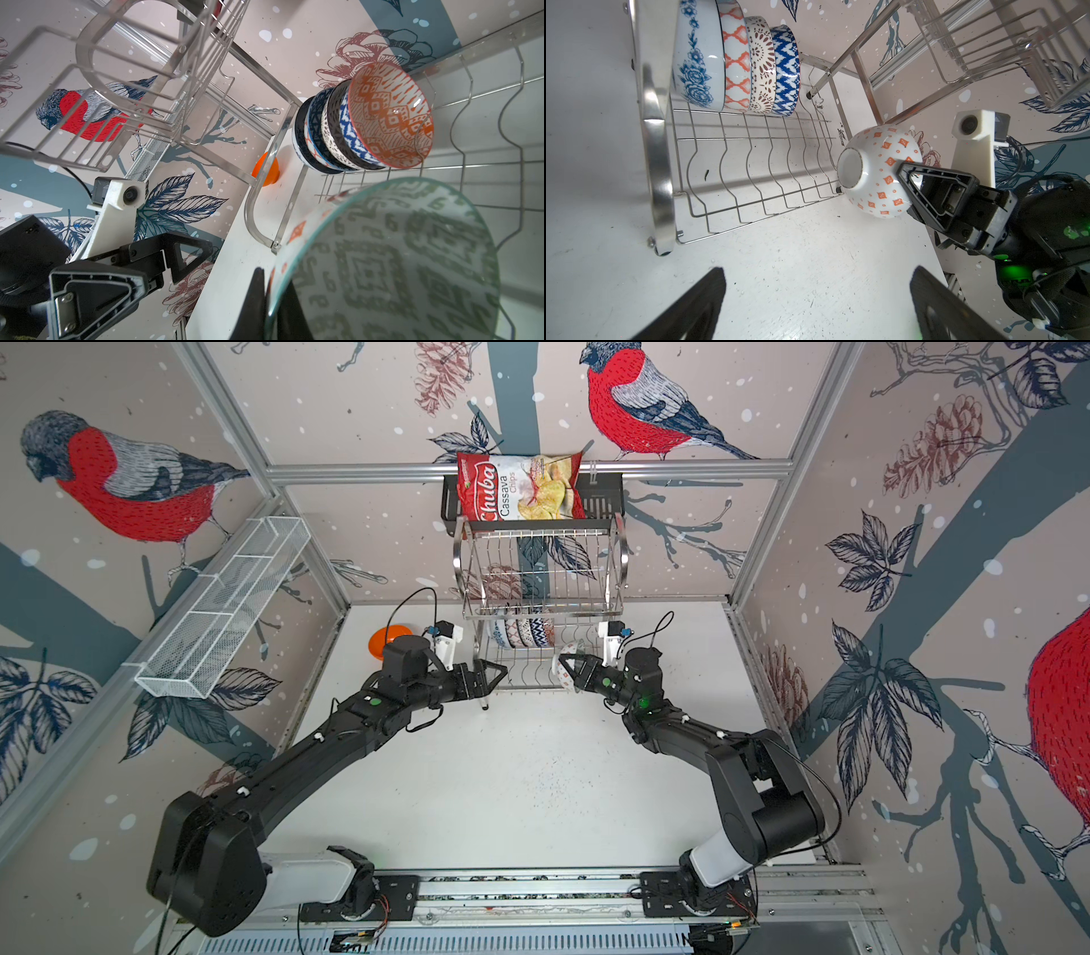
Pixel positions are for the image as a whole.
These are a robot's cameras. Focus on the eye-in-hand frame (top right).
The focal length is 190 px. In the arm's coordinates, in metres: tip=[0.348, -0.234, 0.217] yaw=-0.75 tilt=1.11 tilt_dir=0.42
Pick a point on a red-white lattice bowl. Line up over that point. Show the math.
Red-white lattice bowl: at (736, 58)
Where the gripper would land: (710, 278)
Offset right in the picture ≈ -0.054 m, after correcting for the viewing angle (in raw pixels, the point is right of the landing spot)
Offset up in the picture ≈ 0.175 m
Picture right, in the arm's axes = (cos(yaw), sin(yaw)) = (cos(-0.75), sin(-0.75)) = (0.732, -0.682)
Picture up, in the arm's axes = (-sin(yaw), cos(yaw)) = (0.682, 0.732)
Move = offset right * picture right + offset up * picture up = -0.054 * (0.732, -0.682) + 0.175 * (0.682, 0.732) = (0.080, 0.165) m
Target = tip + move = (0.348, -0.234) + (0.080, 0.165) = (0.428, -0.069) m
Length of the move = sqrt(0.080^2 + 0.165^2) = 0.183 m
Lined up before moving (within 0.02 m)? 0.183 >= 0.02, so no
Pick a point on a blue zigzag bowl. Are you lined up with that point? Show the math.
Blue zigzag bowl: at (785, 70)
Where the gripper would land: (710, 278)
Offset right in the picture ≈ -0.001 m
Offset up in the picture ≈ 0.205 m
Picture right, in the arm's axes = (cos(yaw), sin(yaw)) = (cos(-0.75), sin(-0.75)) = (0.732, -0.682)
Picture up, in the arm's axes = (-sin(yaw), cos(yaw)) = (0.682, 0.732)
Move = offset right * picture right + offset up * picture up = -0.001 * (0.732, -0.682) + 0.205 * (0.682, 0.732) = (0.139, 0.151) m
Target = tip + move = (0.348, -0.234) + (0.139, 0.151) = (0.487, -0.083) m
Length of the move = sqrt(0.139^2 + 0.151^2) = 0.205 m
Lined up (within 0.02 m)? 0.205 >= 0.02, so no
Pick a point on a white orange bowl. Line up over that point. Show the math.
White orange bowl: at (875, 173)
Where the gripper would land: (710, 278)
Offset right in the picture ≈ 0.102 m
Offset up in the picture ≈ 0.092 m
Picture right, in the arm's axes = (cos(yaw), sin(yaw)) = (cos(-0.75), sin(-0.75)) = (0.732, -0.682)
Picture up, in the arm's axes = (-sin(yaw), cos(yaw)) = (0.682, 0.732)
Move = offset right * picture right + offset up * picture up = 0.102 * (0.732, -0.682) + 0.092 * (0.682, 0.732) = (0.137, -0.002) m
Target = tip + move = (0.348, -0.234) + (0.137, -0.002) = (0.485, -0.236) m
Length of the move = sqrt(0.137^2 + (-0.002)^2) = 0.137 m
Lined up before moving (within 0.02 m)? 0.137 >= 0.02, so no
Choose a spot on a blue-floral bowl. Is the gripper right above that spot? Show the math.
Blue-floral bowl: at (696, 55)
Where the gripper would land: (710, 278)
Offset right in the picture ≈ -0.083 m
Offset up in the picture ≈ 0.161 m
Picture right, in the arm's axes = (cos(yaw), sin(yaw)) = (cos(-0.75), sin(-0.75)) = (0.732, -0.682)
Picture up, in the arm's axes = (-sin(yaw), cos(yaw)) = (0.682, 0.732)
Move = offset right * picture right + offset up * picture up = -0.083 * (0.732, -0.682) + 0.161 * (0.682, 0.732) = (0.049, 0.174) m
Target = tip + move = (0.348, -0.234) + (0.049, 0.174) = (0.397, -0.060) m
Length of the move = sqrt(0.049^2 + 0.174^2) = 0.181 m
Lined up (within 0.02 m)? 0.181 >= 0.02, so no
